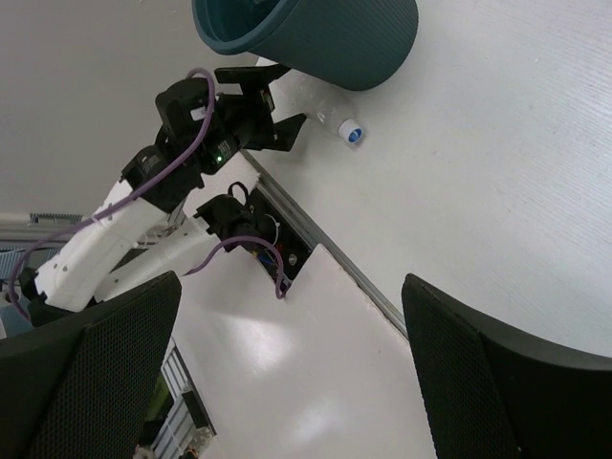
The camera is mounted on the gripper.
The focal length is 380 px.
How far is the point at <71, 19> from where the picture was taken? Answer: Estimated at 23.0 in.
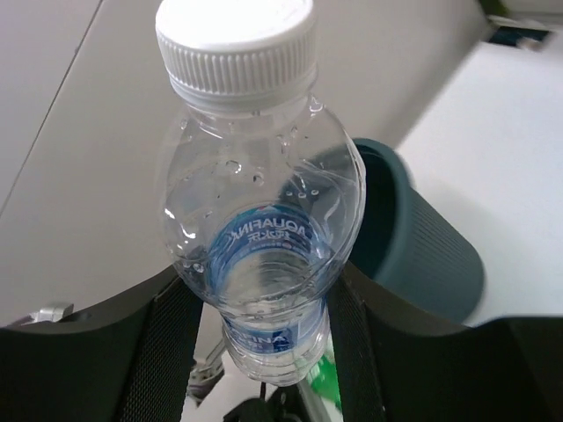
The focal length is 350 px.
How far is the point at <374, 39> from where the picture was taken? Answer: Estimated at 23.6 in.
